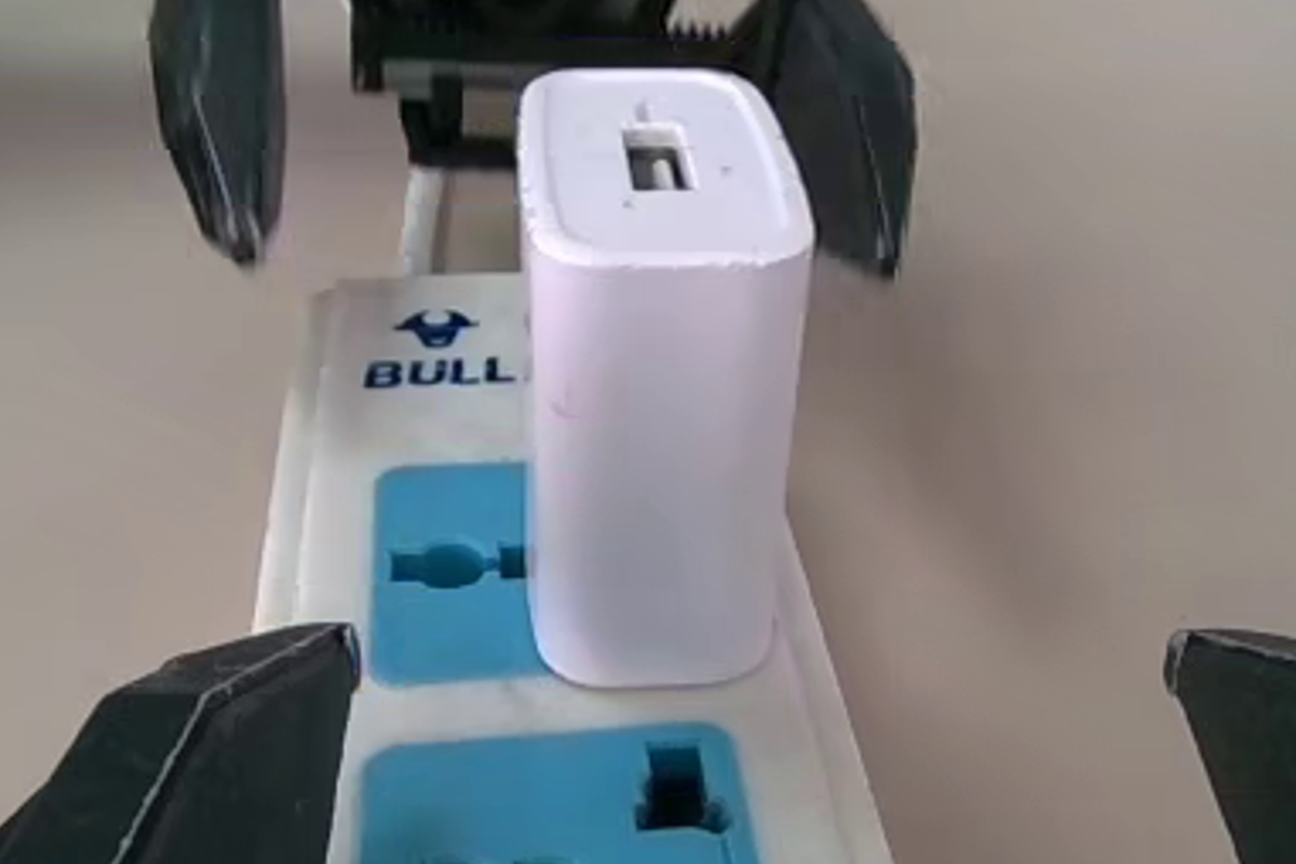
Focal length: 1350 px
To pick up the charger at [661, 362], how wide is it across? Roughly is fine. 1 inch
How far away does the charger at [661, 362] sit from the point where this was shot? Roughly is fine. 5 inches
